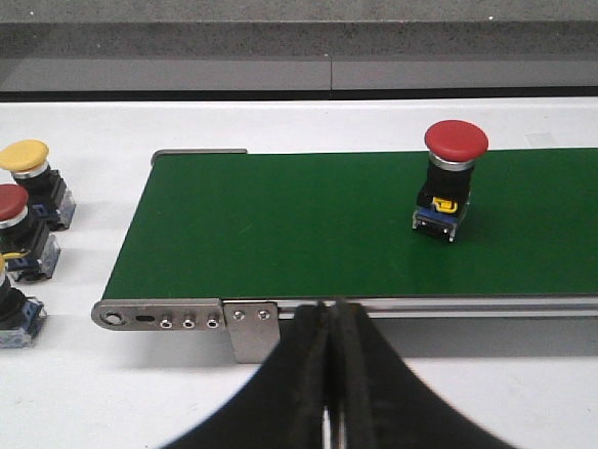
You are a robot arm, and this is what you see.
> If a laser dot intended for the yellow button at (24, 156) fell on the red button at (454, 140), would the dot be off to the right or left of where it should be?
Right.
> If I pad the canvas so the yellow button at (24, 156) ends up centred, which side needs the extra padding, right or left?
Left.
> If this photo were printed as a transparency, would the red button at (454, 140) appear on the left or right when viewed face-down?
Left.
